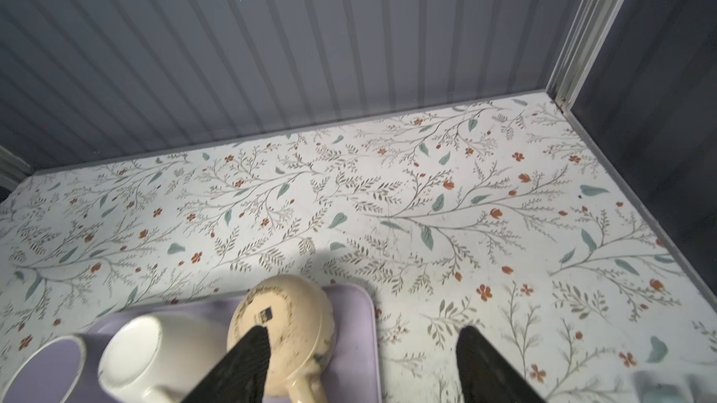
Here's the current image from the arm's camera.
- Told to pick the object farther left in the photo, which should the robot choose: the white mug at x=166, y=349 or the beige mug at x=287, y=305?
- the white mug
- Working left-to-right across the frame, which of the white mug at x=166, y=349 and the beige mug at x=287, y=305 gets handled last, the white mug at x=166, y=349 or the beige mug at x=287, y=305?
- the beige mug
